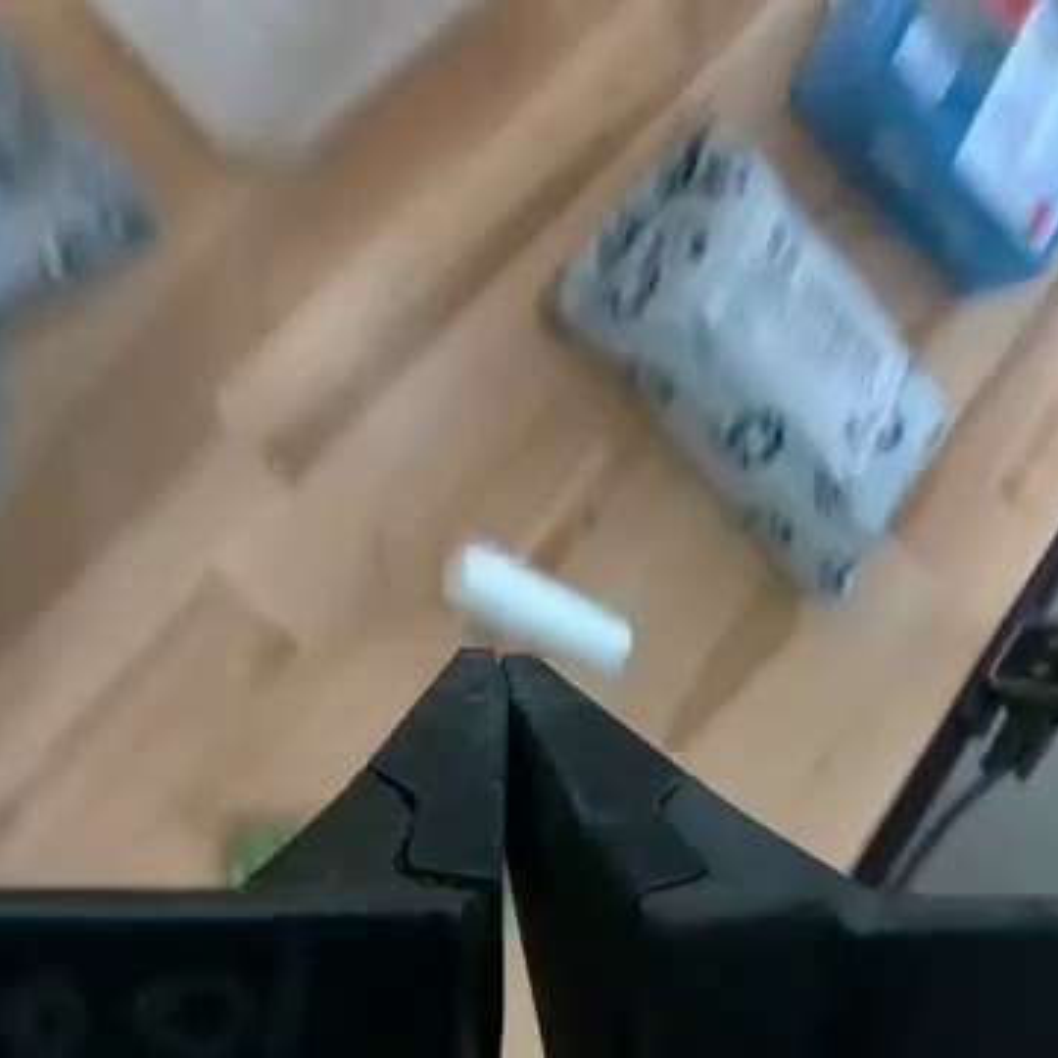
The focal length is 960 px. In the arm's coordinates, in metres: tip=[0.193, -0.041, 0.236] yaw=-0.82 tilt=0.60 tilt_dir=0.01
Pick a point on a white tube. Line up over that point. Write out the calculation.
White tube: pixel (504, 592)
Spot straight below the gripper: (159, 646)
Error right in the picture ≈ 0.122 m
Error up in the picture ≈ 0.020 m
Picture right, in the arm's axes = (cos(yaw), sin(yaw)) = (cos(-0.82), sin(-0.82)) = (0.682, -0.731)
Picture up, in the arm's axes = (-sin(yaw), cos(yaw)) = (0.731, 0.682)
Move = error right × picture right + error up × picture up = 0.122 × (0.682, -0.731) + 0.020 × (0.731, 0.682) = (0.098, -0.076) m
Goal = tip + move = (0.193, -0.041) + (0.098, -0.076) = (0.291, -0.117) m
Length of the move = √(0.098² + (-0.076)²) = 0.124 m
Already lined up (within 0.02 m)? 0.124 ≥ 0.02, so no
